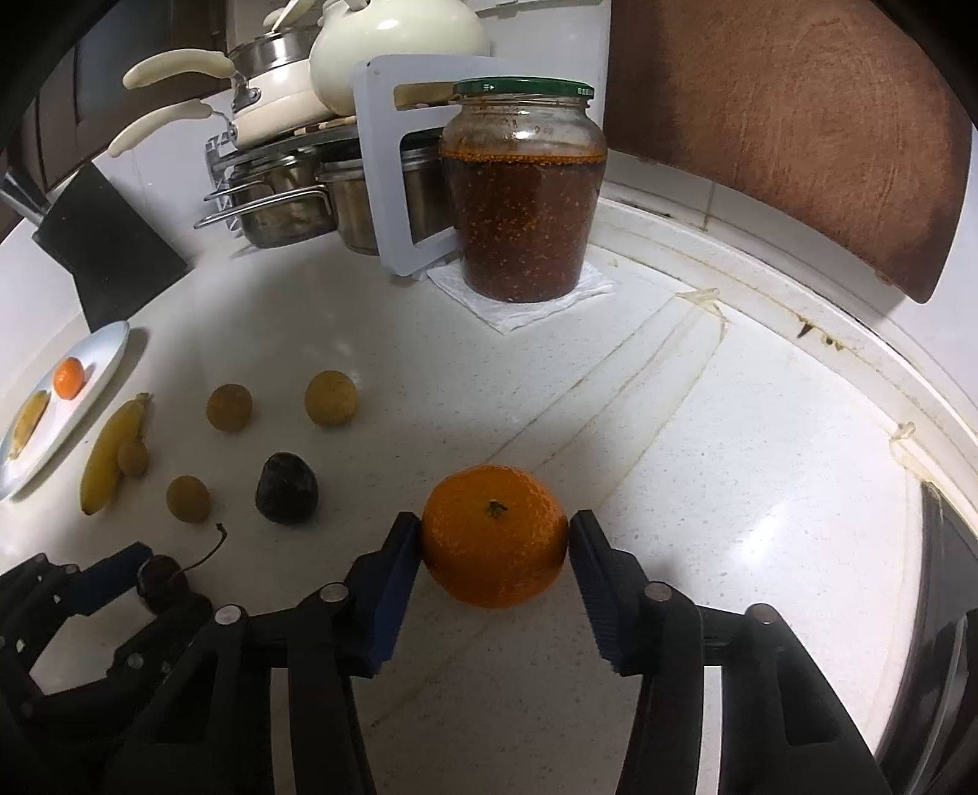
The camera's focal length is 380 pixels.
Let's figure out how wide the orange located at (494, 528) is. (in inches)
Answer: 1.7
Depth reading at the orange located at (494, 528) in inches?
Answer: 4.0
